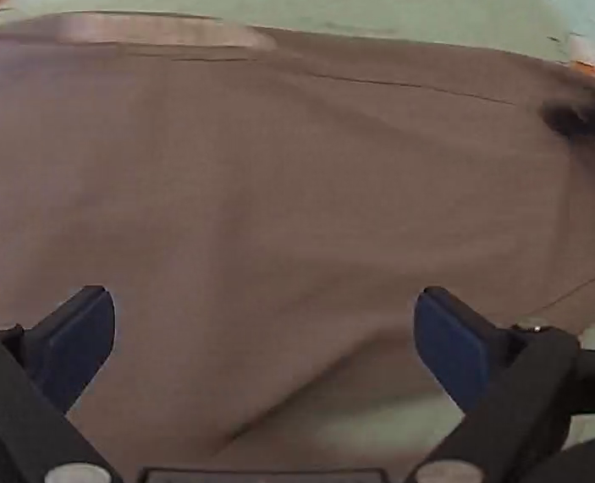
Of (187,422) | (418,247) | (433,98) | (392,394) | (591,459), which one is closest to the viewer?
(591,459)

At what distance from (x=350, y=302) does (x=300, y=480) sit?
0.689 ft

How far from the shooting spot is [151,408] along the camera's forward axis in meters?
0.21

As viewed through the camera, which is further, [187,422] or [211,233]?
[211,233]

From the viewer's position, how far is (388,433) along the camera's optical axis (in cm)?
24.3

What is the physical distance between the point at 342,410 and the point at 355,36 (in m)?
0.28

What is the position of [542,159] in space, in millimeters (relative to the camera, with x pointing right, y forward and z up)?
(173, 418, 53)

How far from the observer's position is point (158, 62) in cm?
32.1

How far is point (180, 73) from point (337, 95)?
98 millimetres

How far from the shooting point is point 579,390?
89 millimetres

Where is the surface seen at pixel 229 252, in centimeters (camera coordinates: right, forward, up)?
(-2.9, 26.7, -0.5)

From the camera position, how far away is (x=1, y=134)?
0.823ft

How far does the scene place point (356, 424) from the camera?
0.24m

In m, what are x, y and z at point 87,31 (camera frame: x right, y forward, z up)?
(-0.116, 0.321, 0.114)

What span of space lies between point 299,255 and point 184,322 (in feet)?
0.22

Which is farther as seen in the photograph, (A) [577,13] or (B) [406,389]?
(A) [577,13]

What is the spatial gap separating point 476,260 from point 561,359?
0.25 m

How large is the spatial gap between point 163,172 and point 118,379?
0.11m

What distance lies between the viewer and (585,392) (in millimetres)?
89

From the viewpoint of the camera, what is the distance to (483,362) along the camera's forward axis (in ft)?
0.34

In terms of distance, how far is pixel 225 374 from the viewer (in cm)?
22.7

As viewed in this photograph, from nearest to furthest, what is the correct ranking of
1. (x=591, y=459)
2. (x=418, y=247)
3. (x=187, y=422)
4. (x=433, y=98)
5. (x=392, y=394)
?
(x=591, y=459) → (x=187, y=422) → (x=392, y=394) → (x=418, y=247) → (x=433, y=98)

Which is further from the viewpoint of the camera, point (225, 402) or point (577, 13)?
point (577, 13)
